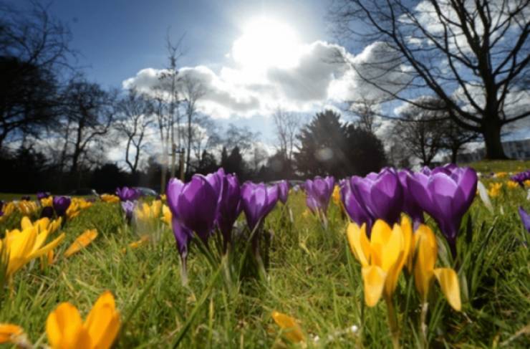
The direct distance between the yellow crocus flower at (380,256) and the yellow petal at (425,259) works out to 3.1 centimetres.
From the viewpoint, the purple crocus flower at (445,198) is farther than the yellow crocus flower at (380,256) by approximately 7.4 centimetres.
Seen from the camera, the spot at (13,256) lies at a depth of 25.7 centimetres.
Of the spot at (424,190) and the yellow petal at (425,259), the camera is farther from the spot at (424,190).
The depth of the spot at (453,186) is 29.2 centimetres.
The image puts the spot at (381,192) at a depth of 31.2 centimetres.
